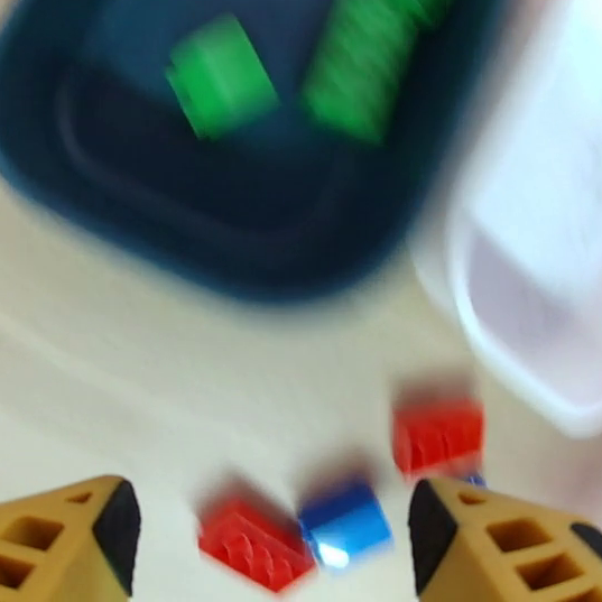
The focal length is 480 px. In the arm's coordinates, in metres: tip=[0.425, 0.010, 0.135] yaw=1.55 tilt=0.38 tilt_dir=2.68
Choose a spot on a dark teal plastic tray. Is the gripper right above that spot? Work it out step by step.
Dark teal plastic tray: at (280, 210)
Going straight down, the gripper lands at: (225, 338)
Error right in the image: about 0.024 m
Error up in the image: about 0.059 m
Image right, in the arm's axes = (cos(yaw), sin(yaw)) = (cos(1.55), sin(1.55)) = (0.021, 1.000)
Image up, in the arm's axes = (-sin(yaw), cos(yaw)) = (-1.000, 0.021)
Move = error right * image right + error up * image up = 0.024 * (0.021, 1.000) + 0.059 * (-1.000, 0.021) = (-0.058, 0.025) m
New position = tip + move = (0.425, 0.010) + (-0.058, 0.025) = (0.367, 0.035) m
Length of the move = sqrt((-0.058)^2 + 0.025^2) = 0.063 m
Lined up (within 0.02 m)? 0.063 >= 0.02, so no
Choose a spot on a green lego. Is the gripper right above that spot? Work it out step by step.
Green lego: at (218, 77)
Going straight down, the gripper lands at: (225, 338)
Error right in the image: about -0.006 m
Error up in the image: about 0.110 m
Image right, in the arm's axes = (cos(yaw), sin(yaw)) = (cos(1.55), sin(1.55)) = (0.021, 1.000)
Image up, in the arm's axes = (-sin(yaw), cos(yaw)) = (-1.000, 0.021)
Move = error right * image right + error up * image up = -0.006 * (0.021, 1.000) + 0.110 * (-1.000, 0.021) = (-0.110, -0.004) m
New position = tip + move = (0.425, 0.010) + (-0.110, -0.004) = (0.315, 0.006) m
Length of the move = sqrt((-0.110)^2 + (-0.004)^2) = 0.110 m
Lined up (within 0.02 m)? 0.110 >= 0.02, so no
